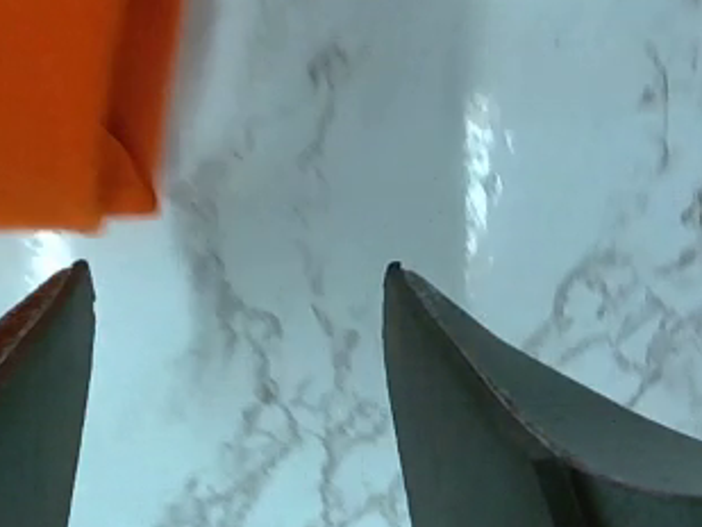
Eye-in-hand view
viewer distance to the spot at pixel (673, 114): 175 mm
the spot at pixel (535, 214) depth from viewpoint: 180 mm
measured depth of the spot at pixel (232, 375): 190 mm
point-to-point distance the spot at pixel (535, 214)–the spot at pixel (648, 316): 31 mm
